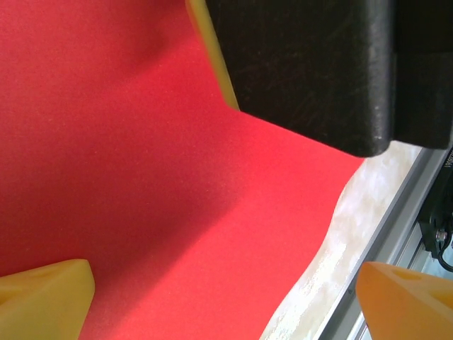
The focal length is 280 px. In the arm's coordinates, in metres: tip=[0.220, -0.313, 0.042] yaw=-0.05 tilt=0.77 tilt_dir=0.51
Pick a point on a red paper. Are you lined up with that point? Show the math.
Red paper: at (195, 205)
Where the gripper would land if it went straight down: (180, 250)
Error right in the image ≈ 0.007 m
Error up in the image ≈ 0.018 m
Image right, in the arm's axes = (cos(yaw), sin(yaw)) = (cos(-0.05), sin(-0.05)) = (0.999, -0.050)
Image up, in the arm's axes = (-sin(yaw), cos(yaw)) = (0.050, 0.999)
Move = error right × image right + error up × image up = 0.007 × (0.999, -0.050) + 0.018 × (0.050, 0.999) = (0.008, 0.018) m
Target = tip + move = (0.220, -0.313) + (0.008, 0.018) = (0.228, -0.295) m
Length of the move = √(0.008² + 0.018²) = 0.01970 m
Lined up (within 0.02 m)? 0.01970 < 0.02, so yes
